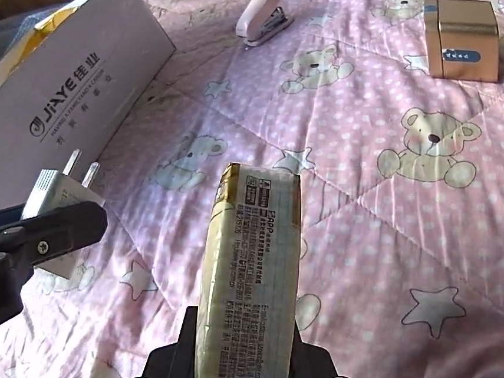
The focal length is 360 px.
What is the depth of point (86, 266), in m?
0.27
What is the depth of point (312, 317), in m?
0.17
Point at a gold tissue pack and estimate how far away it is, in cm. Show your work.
Pixel: (249, 298)
Endpoints: (200, 298), (295, 306)
Size in pixels = √((295 − 200)² + (306 − 298)²) = 95 px
Actual size ≈ 2.4 cm
Distance from the camera = focal length × actual size / size in pixels = 360 × 2.4 / 95 = 9.1 cm
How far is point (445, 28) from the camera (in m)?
0.18
